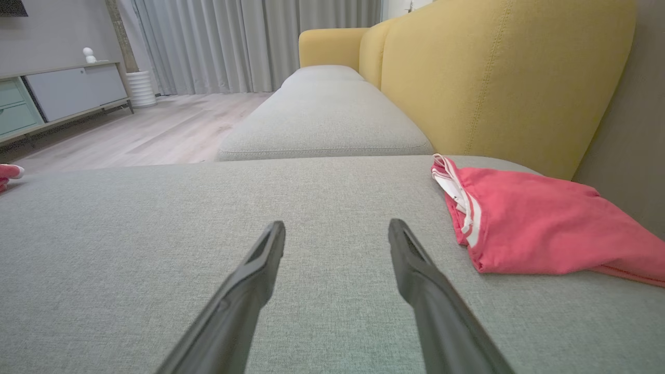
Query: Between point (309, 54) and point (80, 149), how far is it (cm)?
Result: 207cm.
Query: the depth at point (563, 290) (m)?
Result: 0.20m.
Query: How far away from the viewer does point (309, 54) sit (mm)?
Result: 2545mm.
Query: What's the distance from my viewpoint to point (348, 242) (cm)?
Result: 24cm.
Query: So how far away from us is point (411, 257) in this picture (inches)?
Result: 3in.
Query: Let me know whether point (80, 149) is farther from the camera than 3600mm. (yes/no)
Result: No.
